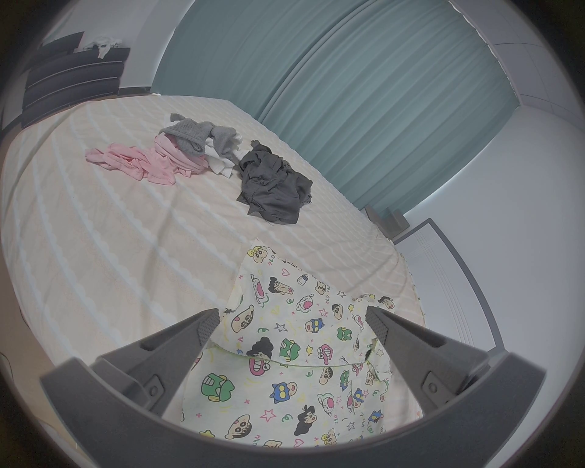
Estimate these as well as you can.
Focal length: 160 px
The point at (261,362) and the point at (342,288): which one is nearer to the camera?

the point at (261,362)

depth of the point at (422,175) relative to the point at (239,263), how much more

approx. 93.8 cm

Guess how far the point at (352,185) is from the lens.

approx. 147.9 cm

